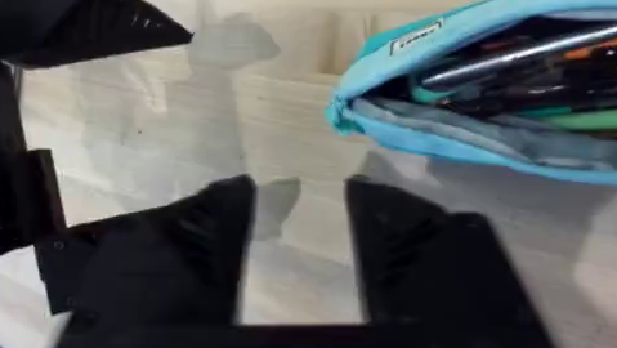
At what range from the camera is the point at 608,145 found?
8.46 inches

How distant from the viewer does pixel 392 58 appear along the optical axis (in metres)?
0.240

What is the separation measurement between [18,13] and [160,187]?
21.6 centimetres

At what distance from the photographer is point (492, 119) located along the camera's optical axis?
26.5 cm

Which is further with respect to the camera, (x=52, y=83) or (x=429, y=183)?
(x=52, y=83)

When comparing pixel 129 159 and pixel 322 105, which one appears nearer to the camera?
pixel 322 105

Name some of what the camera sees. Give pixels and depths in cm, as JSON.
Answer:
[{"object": "turquoise bag", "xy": [420, 137], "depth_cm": 23.4}]

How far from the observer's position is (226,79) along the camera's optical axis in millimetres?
389

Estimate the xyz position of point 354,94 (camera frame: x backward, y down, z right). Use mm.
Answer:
(-251, -42, 25)

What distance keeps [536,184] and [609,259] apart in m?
0.057

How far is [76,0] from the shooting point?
23.8 centimetres

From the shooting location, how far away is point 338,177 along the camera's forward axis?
35.2 centimetres

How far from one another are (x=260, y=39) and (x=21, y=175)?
20.2cm

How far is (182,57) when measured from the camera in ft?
1.337

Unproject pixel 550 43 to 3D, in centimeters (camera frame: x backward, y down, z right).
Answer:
(-24.7, -6.9, 12.6)

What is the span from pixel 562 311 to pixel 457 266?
0.208 meters

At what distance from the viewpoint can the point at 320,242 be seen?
0.363 metres
